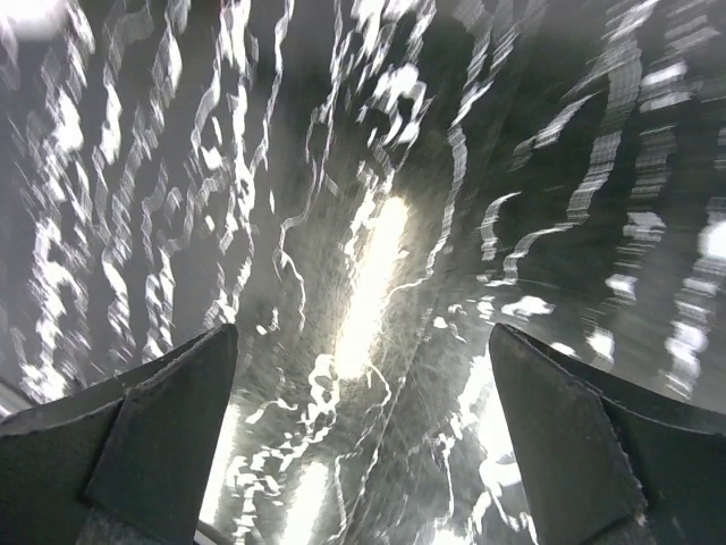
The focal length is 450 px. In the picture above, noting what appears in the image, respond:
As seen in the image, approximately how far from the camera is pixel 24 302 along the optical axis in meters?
0.44

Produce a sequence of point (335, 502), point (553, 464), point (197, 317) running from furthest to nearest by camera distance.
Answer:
point (197, 317)
point (335, 502)
point (553, 464)

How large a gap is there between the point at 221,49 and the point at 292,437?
0.28 metres

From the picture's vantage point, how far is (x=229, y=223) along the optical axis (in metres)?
0.33

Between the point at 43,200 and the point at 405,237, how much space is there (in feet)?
1.16

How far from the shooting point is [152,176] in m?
0.35

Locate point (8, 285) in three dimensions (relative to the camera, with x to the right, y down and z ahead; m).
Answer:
(-0.367, 0.008, 0.448)

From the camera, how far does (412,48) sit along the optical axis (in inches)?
10.04

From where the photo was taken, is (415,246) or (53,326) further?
(53,326)

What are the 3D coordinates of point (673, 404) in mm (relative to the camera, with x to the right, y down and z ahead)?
(56, 23, 80)

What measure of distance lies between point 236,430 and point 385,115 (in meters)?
0.26

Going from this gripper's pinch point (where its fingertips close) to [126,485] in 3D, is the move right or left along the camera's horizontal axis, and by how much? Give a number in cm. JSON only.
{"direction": "left", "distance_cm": 4.3}

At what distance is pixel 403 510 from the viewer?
304 millimetres

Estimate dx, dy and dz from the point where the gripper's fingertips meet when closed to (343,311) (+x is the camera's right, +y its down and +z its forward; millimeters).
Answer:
(-15, 4, 150)

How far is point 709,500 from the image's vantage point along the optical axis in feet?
0.19

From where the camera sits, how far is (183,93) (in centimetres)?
32.5

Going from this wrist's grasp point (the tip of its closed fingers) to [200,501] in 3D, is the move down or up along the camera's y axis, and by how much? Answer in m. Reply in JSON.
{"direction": "down", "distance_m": 0.039}

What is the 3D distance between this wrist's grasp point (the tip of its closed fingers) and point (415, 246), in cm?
13.2

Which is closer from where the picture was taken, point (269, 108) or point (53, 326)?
point (269, 108)

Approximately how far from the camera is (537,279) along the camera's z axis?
247 millimetres

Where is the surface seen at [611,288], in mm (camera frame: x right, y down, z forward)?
(129, 6, 233)

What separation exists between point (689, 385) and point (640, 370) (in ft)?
0.07

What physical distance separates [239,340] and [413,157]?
18.7 centimetres

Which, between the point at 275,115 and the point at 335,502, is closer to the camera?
the point at 275,115

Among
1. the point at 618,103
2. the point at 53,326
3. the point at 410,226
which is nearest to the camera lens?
the point at 618,103

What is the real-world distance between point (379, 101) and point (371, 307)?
127mm

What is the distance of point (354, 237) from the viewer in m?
0.29
